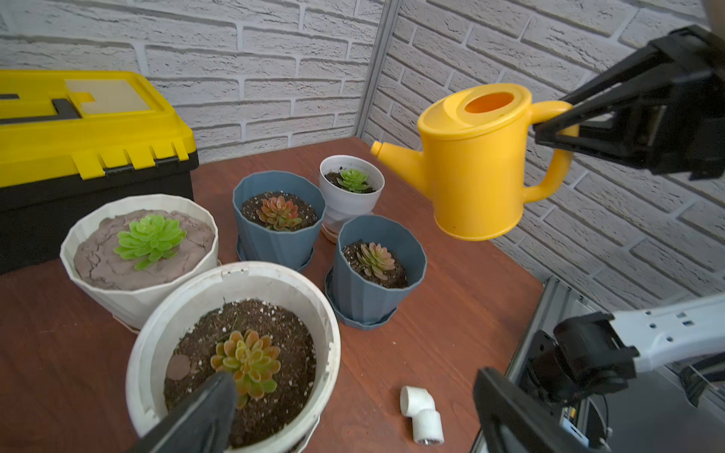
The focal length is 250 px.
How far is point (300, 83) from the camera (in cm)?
68.6
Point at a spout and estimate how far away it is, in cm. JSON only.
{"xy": [411, 159], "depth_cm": 27.6}
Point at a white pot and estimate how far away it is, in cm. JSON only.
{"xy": [132, 305], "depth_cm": 25.8}
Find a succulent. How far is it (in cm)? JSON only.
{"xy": [149, 239], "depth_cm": 28.5}
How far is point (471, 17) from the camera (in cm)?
61.2
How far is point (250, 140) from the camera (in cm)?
68.2
